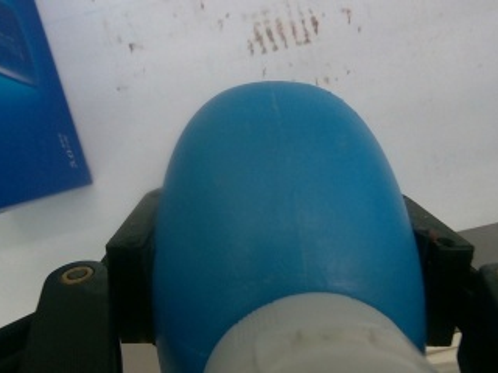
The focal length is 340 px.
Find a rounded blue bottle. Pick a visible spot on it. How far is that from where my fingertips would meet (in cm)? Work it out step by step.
Where the fingertips would meet: at (268, 209), depth ≈ 11.4 cm
Rounded blue bottle: at (284, 221), depth ≈ 7.0 cm
Forward = object depth - fingertip depth = 7.0 - 11.4 = -4.4 cm
Right of the fingertips ≈ 0.0 cm
Down from the fingertips ≈ 0.0 cm
Straight-line distance = sqrt(forward^2 + right^2 + down^2) = sqrt((-4.4)^2 + 0.0^2 + 0.0^2) = 4.4 cm
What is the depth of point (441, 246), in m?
0.076
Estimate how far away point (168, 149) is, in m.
0.346
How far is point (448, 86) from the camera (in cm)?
33.8
